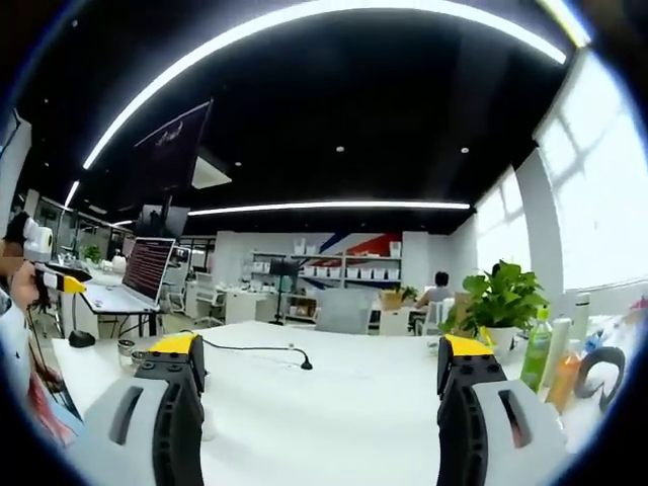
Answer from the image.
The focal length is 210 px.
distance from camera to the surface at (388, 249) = 531 centimetres
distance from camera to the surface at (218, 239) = 553 centimetres
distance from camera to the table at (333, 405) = 36 centimetres
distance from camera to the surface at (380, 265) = 521 centimetres
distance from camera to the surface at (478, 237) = 345 centimetres
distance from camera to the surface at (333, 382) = 49 centimetres
